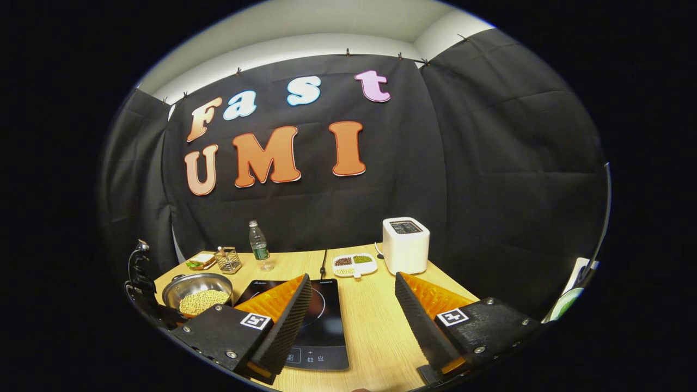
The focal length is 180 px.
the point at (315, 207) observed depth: 83.3 cm
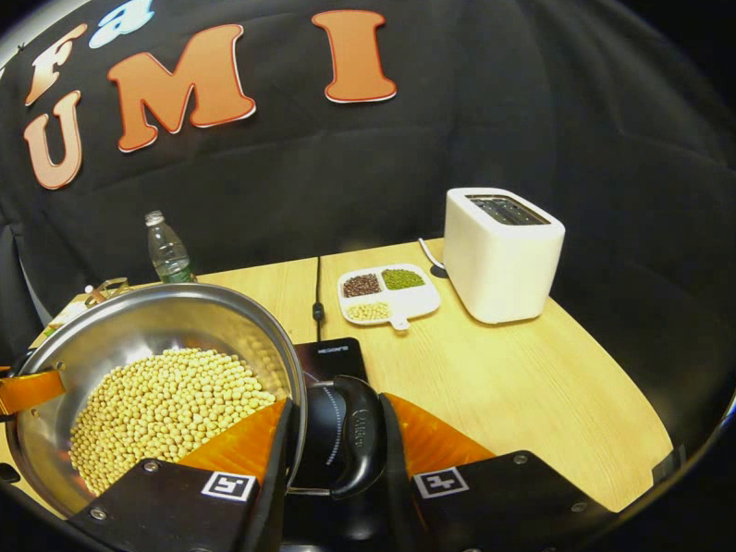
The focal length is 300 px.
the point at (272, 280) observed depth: 58.2 cm
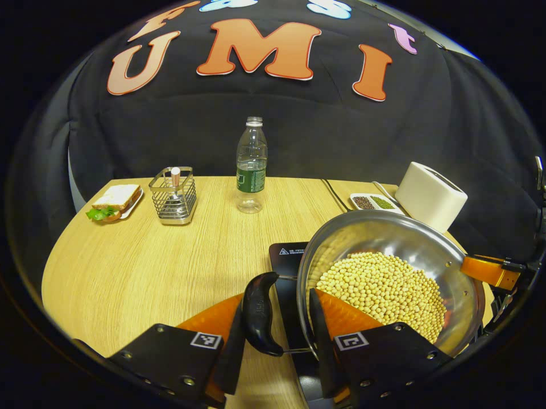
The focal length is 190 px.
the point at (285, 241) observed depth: 34.7 cm
